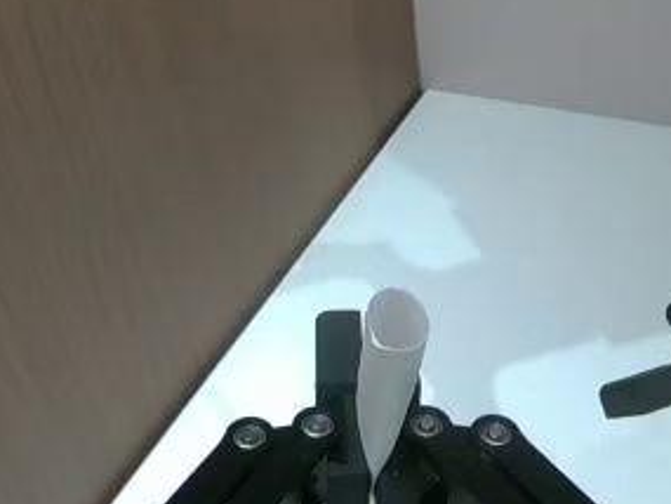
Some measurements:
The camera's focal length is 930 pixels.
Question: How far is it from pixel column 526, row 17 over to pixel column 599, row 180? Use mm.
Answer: ~139mm.

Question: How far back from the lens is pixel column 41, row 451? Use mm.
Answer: ~451mm.

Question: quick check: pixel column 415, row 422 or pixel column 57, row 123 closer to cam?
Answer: Pixel column 415, row 422.

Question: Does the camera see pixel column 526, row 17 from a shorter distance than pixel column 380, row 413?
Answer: No.

